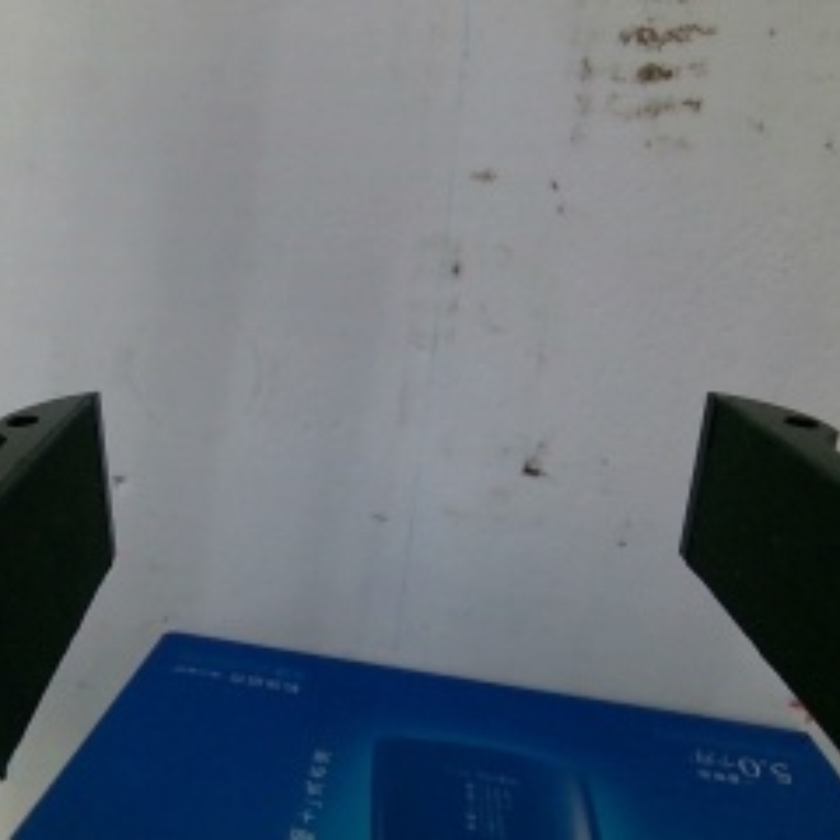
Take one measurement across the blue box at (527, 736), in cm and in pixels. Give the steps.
Actual span ≈ 25.3 cm
Opposite edges: (92, 736), (806, 736)
Apparent span = 806 − 92 = 714 px
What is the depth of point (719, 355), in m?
0.26
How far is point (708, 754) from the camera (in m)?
0.26
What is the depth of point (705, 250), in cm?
24.9
